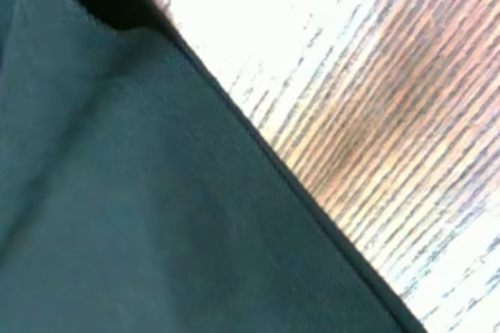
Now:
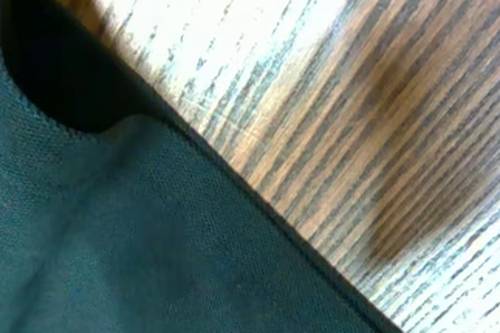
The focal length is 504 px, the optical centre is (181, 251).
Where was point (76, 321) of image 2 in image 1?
[59, 266]
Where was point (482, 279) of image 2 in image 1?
[382, 208]
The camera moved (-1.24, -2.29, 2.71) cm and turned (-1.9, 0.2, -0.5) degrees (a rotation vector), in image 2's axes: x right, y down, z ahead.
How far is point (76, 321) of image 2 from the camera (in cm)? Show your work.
In image 1: (59, 266)
Lens distortion: small
Without the rotation = (59, 266) rotated by (1.9, -0.2, 0.5) degrees = (57, 248)
Parallax in y = 248 - 321 = -73 px
Pixels from centre = 248 - 251 = -3 px
Depth = (focal length * move down - pixels from centre * move ahead) / parallax = (504 * (-2.29) - (-3) * 2.71) / (-73) = (-1154.16 - (-8.13)) / (-73) = -1146.03 / (-73) = 15.7 cm
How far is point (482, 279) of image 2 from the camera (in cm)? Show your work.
In image 1: (382, 208)
Lens distortion: small
Without the rotation = (382, 208) rotated by (1.9, -0.2, 0.5) degrees = (381, 193)
Parallax in x = 381 - 482 = -101 px
Pixels from centre = 381 - 181 = 200 px
Depth = (focal length * move right - pixels from centre * move ahead) / parallax = (504 * (-1.24) - 200 * 2.71) / (-101) = (-624.96 - 542) / (-101) = -1166.96 / (-101) = 11.6 cm
